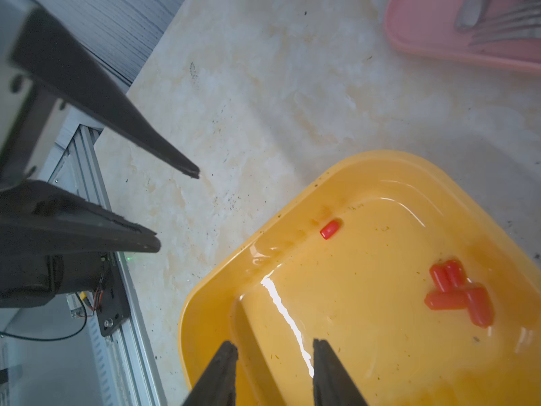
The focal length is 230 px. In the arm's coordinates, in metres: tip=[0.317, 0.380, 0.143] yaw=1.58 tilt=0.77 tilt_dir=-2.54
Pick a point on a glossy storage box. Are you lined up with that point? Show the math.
Glossy storage box: pixel (297, 288)
Where the gripper would land if it went straight down: (344, 294)
Gap right in the image ≈ -0.046 m
Gap up in the image ≈ 0.001 m
Image right, in the arm's axes = (cos(yaw), sin(yaw)) = (cos(1.58), sin(1.58)) = (-0.009, 1.000)
Image up, in the arm's axes = (-sin(yaw), cos(yaw)) = (-1.000, -0.009)
Move = gap right × image right + gap up × image up = -0.046 × (-0.009, 1.000) + 0.001 × (-1.000, -0.009) = (-0.001, -0.046) m
Goal = tip + move = (0.317, 0.380) + (-0.001, -0.046) = (0.316, 0.334) m
Length of the move = √((-0.001)² + (-0.046)²) = 0.046 m
Lined up (within 0.02 m)? 0.046 ≥ 0.02, so no
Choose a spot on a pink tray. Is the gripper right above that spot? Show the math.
Pink tray: pixel (419, 21)
Where the gripper would land if it went straight down: (344, 294)
Gap right in the image ≈ 0.073 m
Gap up in the image ≈ 0.220 m
Image right, in the arm's axes = (cos(yaw), sin(yaw)) = (cos(1.58), sin(1.58)) = (-0.009, 1.000)
Image up, in the arm's axes = (-sin(yaw), cos(yaw)) = (-1.000, -0.009)
Move = gap right × image right + gap up × image up = 0.073 × (-0.009, 1.000) + 0.220 × (-1.000, -0.009) = (-0.221, 0.071) m
Goal = tip + move = (0.317, 0.380) + (-0.221, 0.071) = (0.096, 0.451) m
Length of the move = √((-0.221)² + 0.071²) = 0.232 m
Lined up (within 0.02 m)? 0.232 ≥ 0.02, so no
